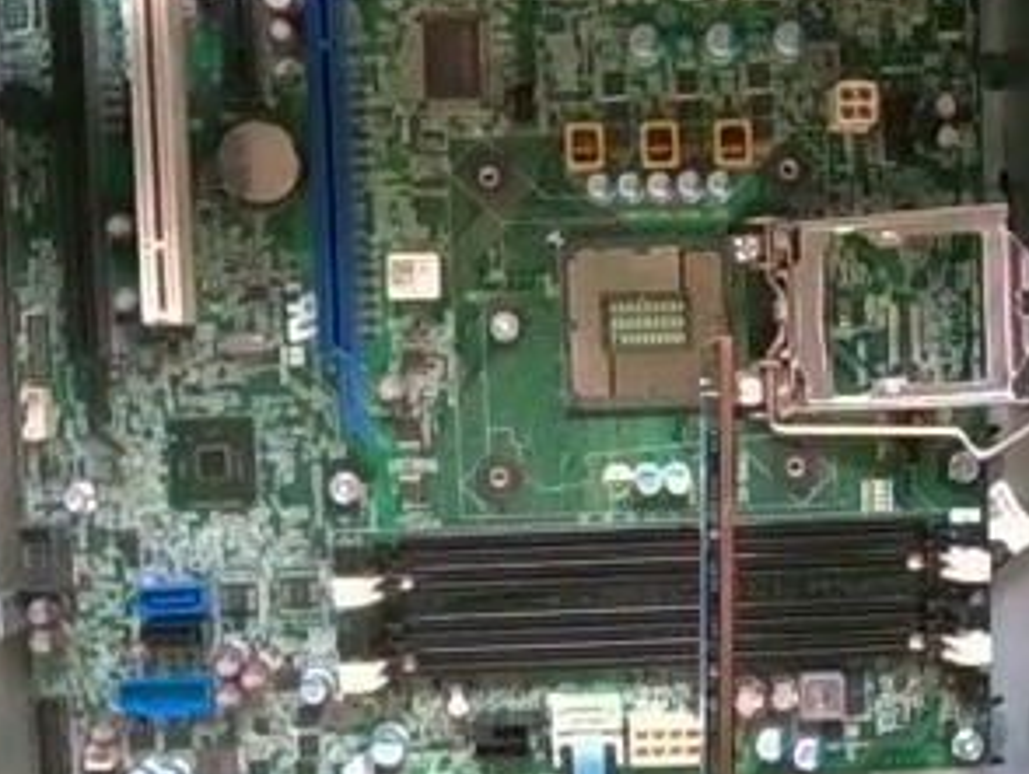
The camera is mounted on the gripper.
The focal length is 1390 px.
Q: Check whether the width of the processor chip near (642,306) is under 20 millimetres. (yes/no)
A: no
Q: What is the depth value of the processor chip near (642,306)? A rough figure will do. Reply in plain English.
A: Close to 348 millimetres.
